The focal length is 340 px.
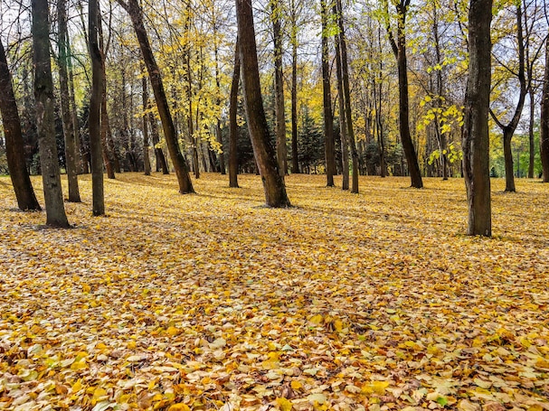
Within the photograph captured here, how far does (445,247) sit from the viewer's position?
6.03m

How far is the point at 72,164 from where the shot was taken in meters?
10.1

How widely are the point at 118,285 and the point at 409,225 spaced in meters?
6.27

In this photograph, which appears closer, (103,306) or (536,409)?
(536,409)

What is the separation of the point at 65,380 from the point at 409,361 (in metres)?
2.66

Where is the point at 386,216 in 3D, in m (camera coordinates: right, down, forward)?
(2.98, 0.29, 9.07)

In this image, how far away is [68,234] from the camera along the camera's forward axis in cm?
693

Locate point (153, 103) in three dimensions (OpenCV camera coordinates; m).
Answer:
(-6.53, -5.50, 18.42)

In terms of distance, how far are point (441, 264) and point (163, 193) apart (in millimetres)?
11467

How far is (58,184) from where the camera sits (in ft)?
23.5

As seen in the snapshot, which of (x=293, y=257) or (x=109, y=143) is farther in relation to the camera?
(x=109, y=143)

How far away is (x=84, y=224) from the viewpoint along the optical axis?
799cm

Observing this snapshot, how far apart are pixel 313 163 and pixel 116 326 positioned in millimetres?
32596

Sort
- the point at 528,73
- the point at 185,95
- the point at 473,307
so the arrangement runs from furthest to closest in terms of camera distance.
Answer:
1. the point at 185,95
2. the point at 528,73
3. the point at 473,307

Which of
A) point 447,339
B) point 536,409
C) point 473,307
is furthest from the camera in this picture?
point 473,307

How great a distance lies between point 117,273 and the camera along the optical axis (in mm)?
4985

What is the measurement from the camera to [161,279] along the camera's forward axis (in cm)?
478

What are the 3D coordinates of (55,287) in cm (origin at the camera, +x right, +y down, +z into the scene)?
(-281, 106, 440)

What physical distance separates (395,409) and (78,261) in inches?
200

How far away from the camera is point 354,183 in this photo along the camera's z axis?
13.6 metres

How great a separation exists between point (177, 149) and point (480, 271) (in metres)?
11.0

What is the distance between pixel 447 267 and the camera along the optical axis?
5029mm

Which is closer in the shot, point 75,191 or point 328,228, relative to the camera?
point 328,228
